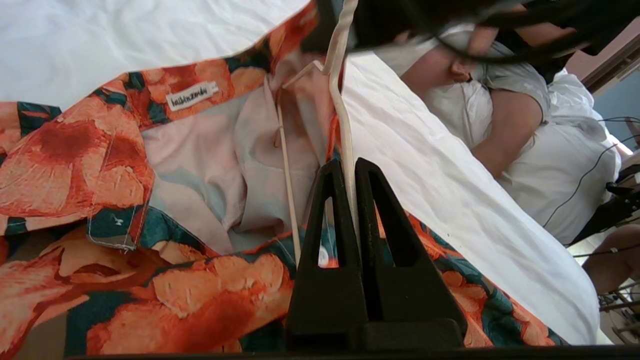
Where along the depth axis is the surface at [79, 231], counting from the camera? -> about 197 millimetres
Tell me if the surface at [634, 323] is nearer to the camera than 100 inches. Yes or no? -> yes
